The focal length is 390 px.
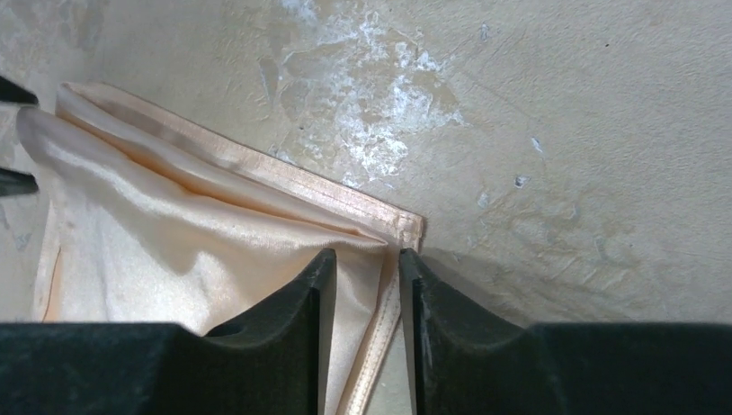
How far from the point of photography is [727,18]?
0.11 meters

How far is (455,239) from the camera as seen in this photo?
0.14 meters

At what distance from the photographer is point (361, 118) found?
161 mm

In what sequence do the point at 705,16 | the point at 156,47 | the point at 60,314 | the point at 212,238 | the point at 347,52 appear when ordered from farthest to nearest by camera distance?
the point at 60,314
the point at 156,47
the point at 212,238
the point at 347,52
the point at 705,16

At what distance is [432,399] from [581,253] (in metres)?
0.07

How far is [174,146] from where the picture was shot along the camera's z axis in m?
0.21

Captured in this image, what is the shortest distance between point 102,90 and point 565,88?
0.26m

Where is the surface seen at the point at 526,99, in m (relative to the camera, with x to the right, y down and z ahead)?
(0.054, -0.036, 0.132)

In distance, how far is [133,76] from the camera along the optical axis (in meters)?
0.23

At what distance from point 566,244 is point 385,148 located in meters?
0.07

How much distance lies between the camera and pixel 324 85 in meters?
0.17

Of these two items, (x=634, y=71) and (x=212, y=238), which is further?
(x=212, y=238)

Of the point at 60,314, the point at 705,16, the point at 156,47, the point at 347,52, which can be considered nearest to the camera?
the point at 705,16

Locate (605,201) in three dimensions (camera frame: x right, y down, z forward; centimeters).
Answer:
(7.6, -0.2, 12.2)

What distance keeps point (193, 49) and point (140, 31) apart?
0.05 meters

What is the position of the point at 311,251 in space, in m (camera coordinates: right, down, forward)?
(-0.023, 0.019, 0.166)

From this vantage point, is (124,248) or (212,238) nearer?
(212,238)

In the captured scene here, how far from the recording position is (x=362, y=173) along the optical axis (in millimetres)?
162

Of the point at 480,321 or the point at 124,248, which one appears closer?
the point at 480,321

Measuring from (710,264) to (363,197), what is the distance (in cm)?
11.6

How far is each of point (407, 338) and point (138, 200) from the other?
0.511 ft

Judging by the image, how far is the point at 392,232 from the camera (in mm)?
156

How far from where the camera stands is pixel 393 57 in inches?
6.03
